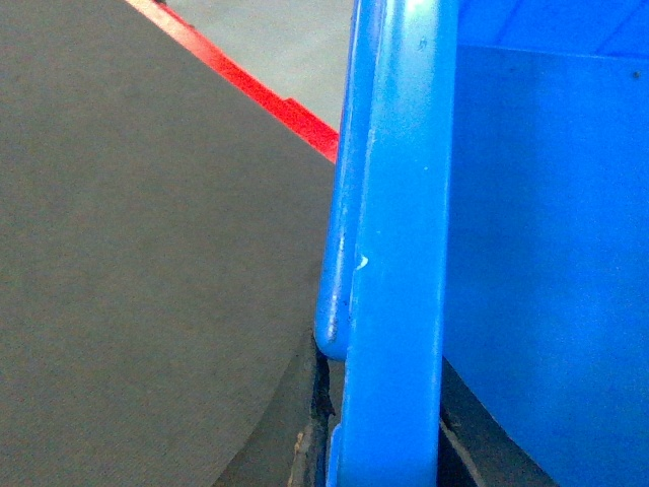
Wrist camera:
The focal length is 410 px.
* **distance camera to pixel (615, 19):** 253 millimeters
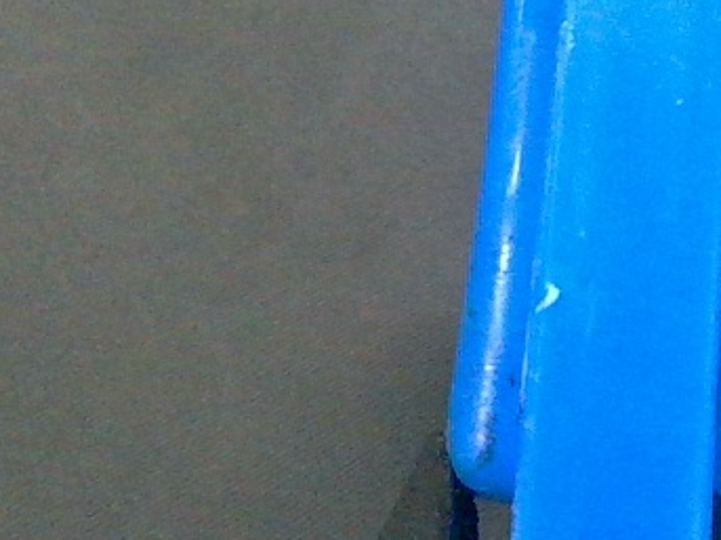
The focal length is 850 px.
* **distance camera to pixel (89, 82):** 443 millimeters
